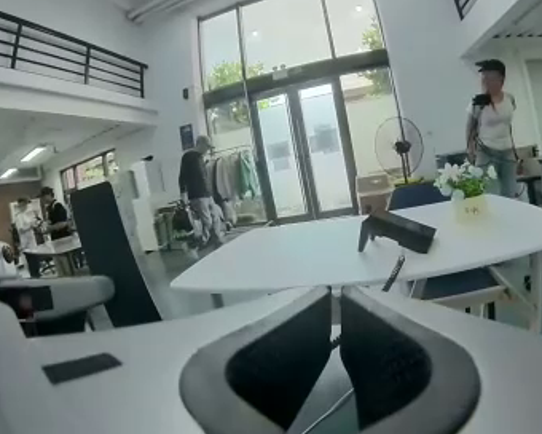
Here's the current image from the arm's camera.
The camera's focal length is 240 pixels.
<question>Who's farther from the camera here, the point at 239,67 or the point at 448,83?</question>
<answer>The point at 239,67</answer>
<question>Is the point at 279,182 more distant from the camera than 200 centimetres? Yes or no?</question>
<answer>Yes</answer>
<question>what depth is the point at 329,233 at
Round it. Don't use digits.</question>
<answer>Eighty-eight centimetres</answer>
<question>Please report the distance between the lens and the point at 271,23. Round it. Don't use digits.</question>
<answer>Three hundred sixty-seven centimetres</answer>
